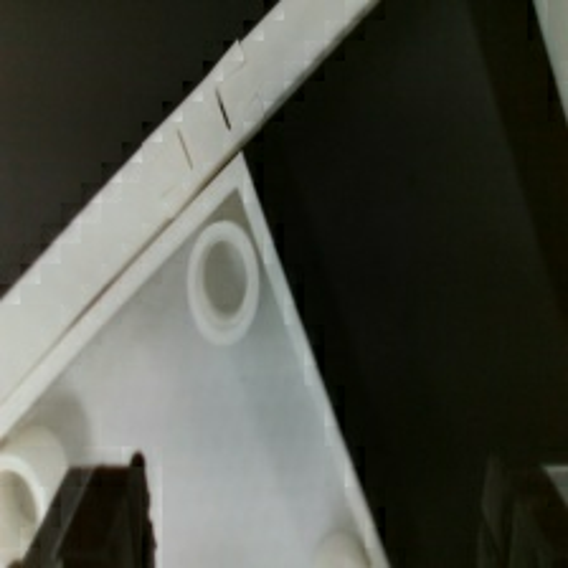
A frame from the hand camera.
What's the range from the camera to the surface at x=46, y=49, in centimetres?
20.0
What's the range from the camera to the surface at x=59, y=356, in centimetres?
18.0
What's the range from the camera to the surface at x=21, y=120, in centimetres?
20.0
